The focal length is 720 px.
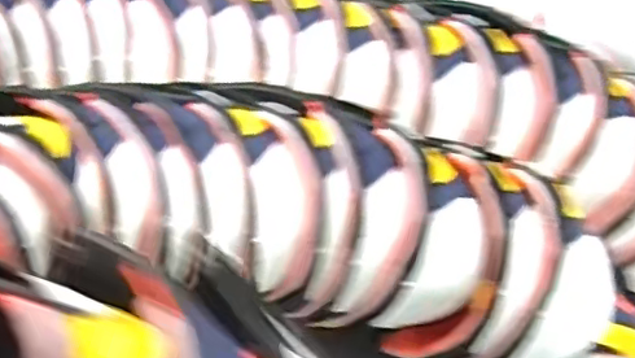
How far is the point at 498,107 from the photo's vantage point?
55.1 cm

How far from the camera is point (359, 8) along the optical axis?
0.577m

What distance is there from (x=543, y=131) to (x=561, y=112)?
0.019 metres

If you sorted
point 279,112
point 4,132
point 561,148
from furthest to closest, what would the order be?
1. point 561,148
2. point 279,112
3. point 4,132

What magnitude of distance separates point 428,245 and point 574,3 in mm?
345

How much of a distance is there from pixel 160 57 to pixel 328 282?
0.228 metres

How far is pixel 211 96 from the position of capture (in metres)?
0.479

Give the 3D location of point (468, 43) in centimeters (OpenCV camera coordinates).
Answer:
(11.0, -10.1, 56.4)

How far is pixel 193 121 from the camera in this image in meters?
0.464

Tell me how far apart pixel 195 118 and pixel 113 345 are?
0.257 meters

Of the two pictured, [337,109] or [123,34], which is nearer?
[337,109]

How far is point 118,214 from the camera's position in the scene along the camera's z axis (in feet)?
1.446

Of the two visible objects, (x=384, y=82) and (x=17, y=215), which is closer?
(x=17, y=215)

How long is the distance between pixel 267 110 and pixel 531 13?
315mm

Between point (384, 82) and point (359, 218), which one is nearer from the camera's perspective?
point (359, 218)

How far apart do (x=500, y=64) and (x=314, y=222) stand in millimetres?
202

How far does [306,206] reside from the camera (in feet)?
1.494

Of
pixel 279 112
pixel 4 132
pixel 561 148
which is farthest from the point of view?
pixel 561 148

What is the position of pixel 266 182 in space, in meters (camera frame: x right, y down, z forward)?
(-0.033, 0.002, 0.451)

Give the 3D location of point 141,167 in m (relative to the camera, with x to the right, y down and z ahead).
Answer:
(-0.111, -0.007, 0.447)

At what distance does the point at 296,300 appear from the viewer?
486 millimetres

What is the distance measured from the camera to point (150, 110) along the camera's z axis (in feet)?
1.519

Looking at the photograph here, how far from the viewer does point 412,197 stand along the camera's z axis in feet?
1.501
